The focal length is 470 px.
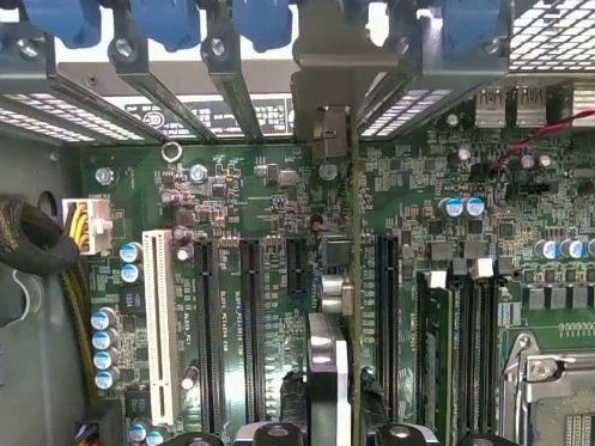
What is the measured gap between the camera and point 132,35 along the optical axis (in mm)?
104

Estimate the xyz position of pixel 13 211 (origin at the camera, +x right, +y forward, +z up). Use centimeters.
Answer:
(-9.3, 15.6, 0.4)

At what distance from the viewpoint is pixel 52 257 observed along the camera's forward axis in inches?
6.34

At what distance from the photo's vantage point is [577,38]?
145mm

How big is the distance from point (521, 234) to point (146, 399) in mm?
190

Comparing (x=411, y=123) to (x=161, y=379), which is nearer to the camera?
(x=411, y=123)

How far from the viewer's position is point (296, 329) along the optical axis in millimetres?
218

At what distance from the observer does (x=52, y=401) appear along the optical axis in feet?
0.626

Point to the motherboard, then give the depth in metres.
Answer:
(225,257), 0.216 metres

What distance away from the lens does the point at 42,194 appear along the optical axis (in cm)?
19.8

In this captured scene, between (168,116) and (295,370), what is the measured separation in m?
0.126

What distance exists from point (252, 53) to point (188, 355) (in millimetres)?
150

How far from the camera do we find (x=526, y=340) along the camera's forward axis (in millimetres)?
219

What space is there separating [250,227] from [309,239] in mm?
27

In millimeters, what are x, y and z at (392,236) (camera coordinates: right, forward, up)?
(42, 211, -6)

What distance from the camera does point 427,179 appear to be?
0.711ft

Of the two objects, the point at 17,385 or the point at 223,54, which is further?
the point at 17,385
